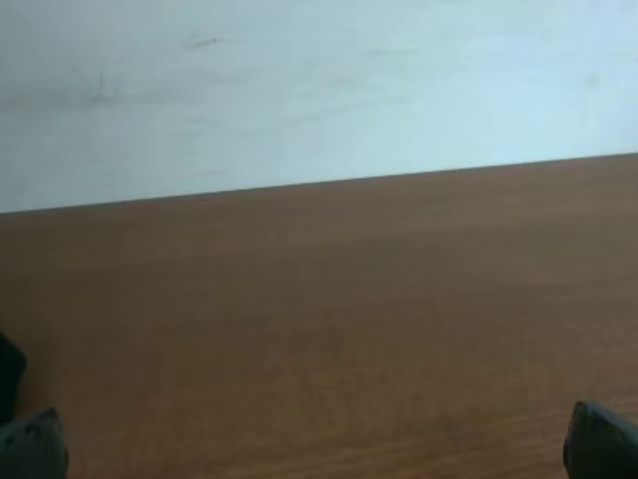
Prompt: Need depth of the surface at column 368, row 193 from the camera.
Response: Approximately 0.586 m.

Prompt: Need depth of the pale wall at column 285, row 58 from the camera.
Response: Approximately 0.539 m.

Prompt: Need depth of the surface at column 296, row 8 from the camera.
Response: Approximately 0.519 m.

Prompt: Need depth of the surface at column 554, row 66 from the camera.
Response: Approximately 0.583 m.

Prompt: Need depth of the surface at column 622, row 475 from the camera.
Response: Approximately 0.077 m.

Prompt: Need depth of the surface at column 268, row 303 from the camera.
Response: Approximately 0.413 m.

